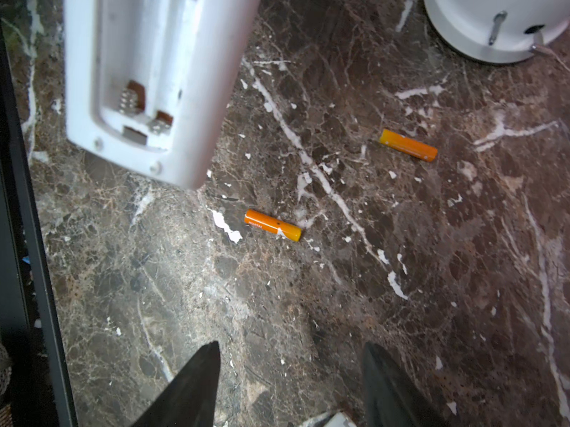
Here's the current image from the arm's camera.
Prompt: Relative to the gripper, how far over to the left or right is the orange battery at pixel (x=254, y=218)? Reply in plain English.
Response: For the orange battery at pixel (x=254, y=218): 2 centimetres to the left.

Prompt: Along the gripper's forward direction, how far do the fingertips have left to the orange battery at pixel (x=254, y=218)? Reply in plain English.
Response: About 10 centimetres along the axis.

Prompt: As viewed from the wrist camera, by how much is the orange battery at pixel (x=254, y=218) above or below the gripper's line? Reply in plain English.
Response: A correction of 1 centimetre up.

